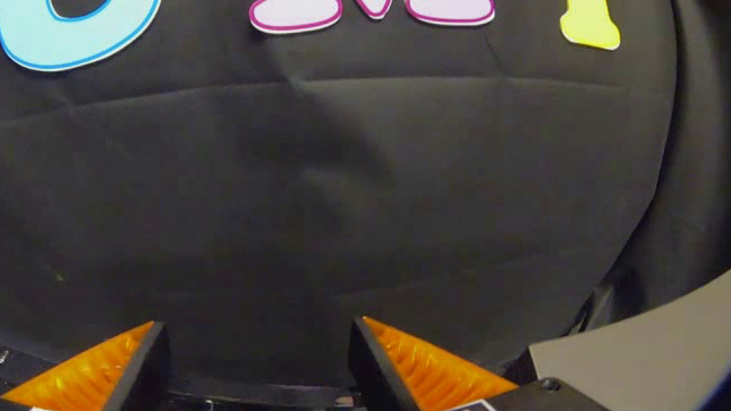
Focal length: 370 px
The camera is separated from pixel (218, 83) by 41.0 cm.
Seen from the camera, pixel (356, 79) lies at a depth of 44.8 cm.
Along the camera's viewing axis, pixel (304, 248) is 55.3 cm out.
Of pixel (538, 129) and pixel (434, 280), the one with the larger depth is pixel (434, 280).
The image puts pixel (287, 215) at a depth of 52.1 cm.
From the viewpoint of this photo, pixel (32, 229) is 43.2 cm away.
